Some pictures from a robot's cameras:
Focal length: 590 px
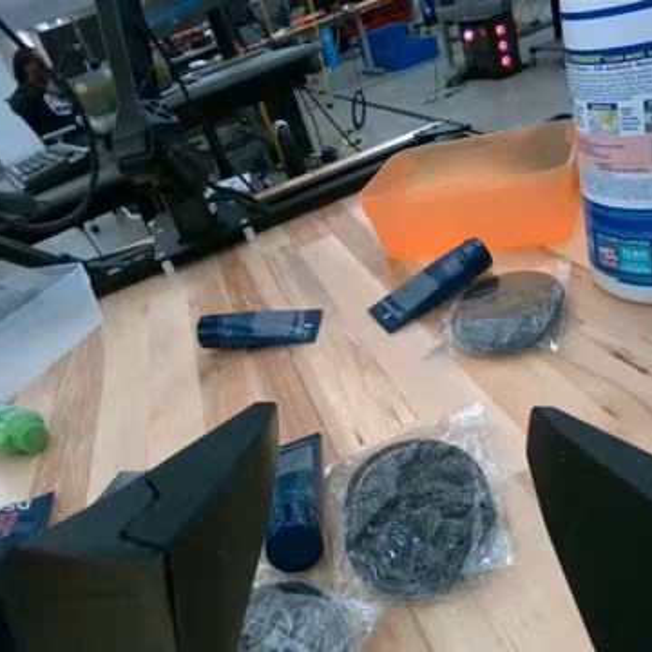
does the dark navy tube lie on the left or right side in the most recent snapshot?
Right.
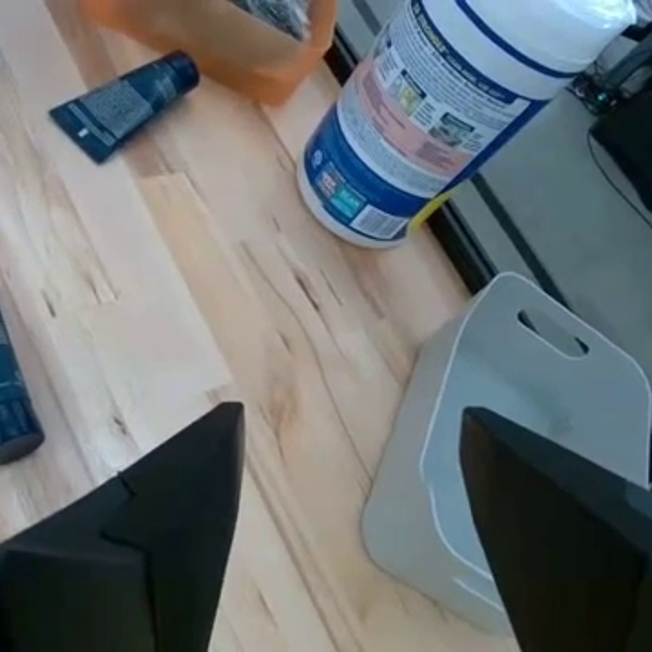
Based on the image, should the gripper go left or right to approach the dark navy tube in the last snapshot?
Left.
